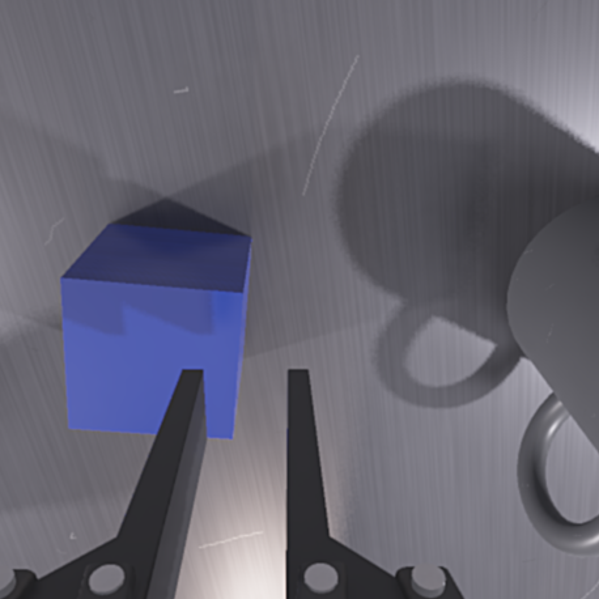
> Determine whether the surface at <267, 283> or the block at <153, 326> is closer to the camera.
block at <153, 326>
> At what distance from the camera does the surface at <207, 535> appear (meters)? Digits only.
0.270
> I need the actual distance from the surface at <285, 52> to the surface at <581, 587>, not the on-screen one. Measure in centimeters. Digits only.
27.5
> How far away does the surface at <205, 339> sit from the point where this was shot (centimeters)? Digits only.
17.4
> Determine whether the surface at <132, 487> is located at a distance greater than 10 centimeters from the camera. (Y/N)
Y
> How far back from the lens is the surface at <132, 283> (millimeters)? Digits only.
167
